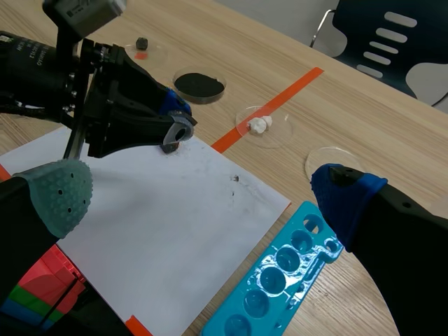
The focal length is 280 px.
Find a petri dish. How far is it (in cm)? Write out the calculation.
Position in the image: (276, 136)
Edges: (235, 123), (292, 130)
Size in pixels = √((292 - 235)² + (130 - 123)²) = 57 px
True size ≈ 9.0 cm
Distance = focal length × true size / size in pixels = 280 × 9.0 / 57 = 44.2 cm
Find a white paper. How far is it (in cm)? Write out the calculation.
Position in the image: (171, 223)
Edges: (95, 288), (210, 147)
Size in pixels = √((210 - 95)² + (288 - 147)²) = 182 px
True size ≈ 21.4 cm
Distance = focal length × true size / size in pixels = 280 × 21.4 / 182 = 32.9 cm
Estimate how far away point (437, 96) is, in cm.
108.6
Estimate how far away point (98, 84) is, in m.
0.21
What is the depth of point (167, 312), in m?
0.25
